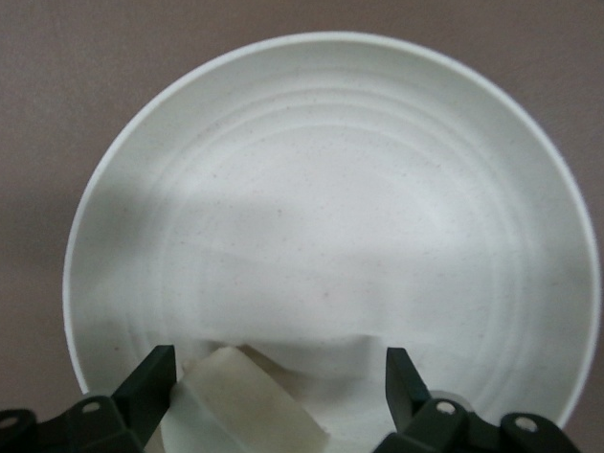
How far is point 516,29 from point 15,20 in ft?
0.639

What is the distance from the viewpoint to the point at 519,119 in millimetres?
128

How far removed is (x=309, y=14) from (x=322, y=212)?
0.251 feet

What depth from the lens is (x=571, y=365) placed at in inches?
5.46

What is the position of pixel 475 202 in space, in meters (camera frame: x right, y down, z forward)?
(0.068, -0.009, 0.146)

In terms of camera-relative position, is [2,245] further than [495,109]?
Yes

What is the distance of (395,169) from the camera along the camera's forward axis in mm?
148

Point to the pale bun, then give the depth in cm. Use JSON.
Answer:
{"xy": [246, 410], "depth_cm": 13.0}

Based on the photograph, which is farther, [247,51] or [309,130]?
[309,130]

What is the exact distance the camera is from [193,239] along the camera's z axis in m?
0.149

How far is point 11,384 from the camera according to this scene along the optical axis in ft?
0.527

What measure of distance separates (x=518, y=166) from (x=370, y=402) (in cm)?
11.2

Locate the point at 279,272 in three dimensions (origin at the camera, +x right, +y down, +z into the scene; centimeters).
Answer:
(-0.9, 1.9, 15.2)

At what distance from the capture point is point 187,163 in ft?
0.468

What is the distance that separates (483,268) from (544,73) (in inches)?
3.16

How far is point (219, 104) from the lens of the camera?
137 millimetres

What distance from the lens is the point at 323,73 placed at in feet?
0.437

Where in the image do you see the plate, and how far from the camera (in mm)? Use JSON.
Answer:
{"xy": [340, 216], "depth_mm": 149}
